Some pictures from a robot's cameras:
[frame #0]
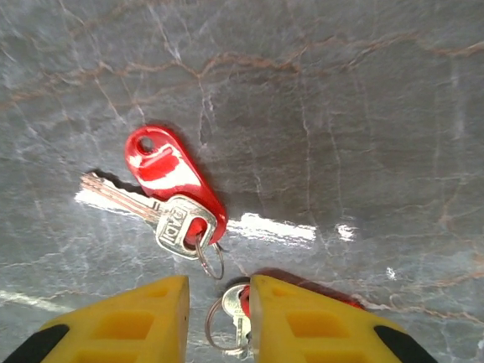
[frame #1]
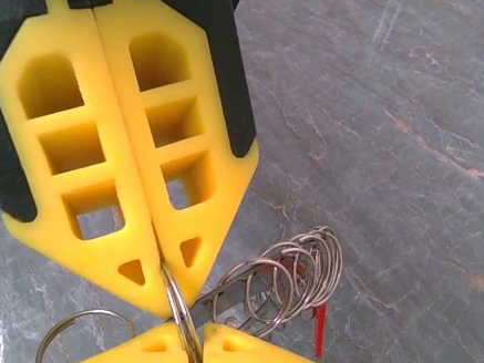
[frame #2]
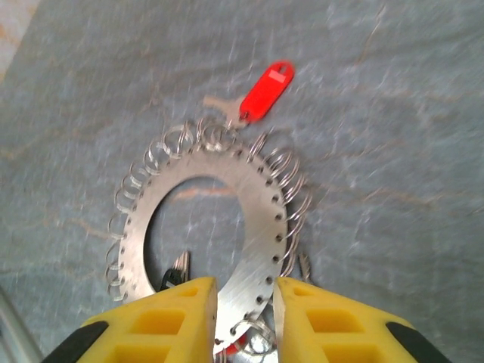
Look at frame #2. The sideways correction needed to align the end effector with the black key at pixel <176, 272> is 5 centimeters left.
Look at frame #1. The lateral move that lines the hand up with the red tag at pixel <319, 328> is 8 centimeters right.
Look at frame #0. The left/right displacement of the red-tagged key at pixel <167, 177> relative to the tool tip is 2 centimeters left.
